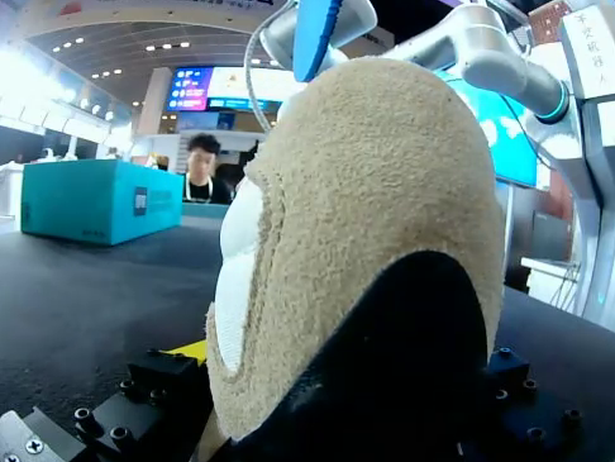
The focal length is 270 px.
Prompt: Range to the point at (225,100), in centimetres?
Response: 561.5 centimetres

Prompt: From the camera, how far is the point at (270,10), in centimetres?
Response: 386.6 centimetres

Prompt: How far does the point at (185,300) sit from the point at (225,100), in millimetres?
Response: 6515 millimetres

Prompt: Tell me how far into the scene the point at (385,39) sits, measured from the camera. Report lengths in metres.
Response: 4.592 metres

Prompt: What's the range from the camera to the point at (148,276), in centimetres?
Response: 25.9 centimetres

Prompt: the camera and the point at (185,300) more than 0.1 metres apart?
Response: yes

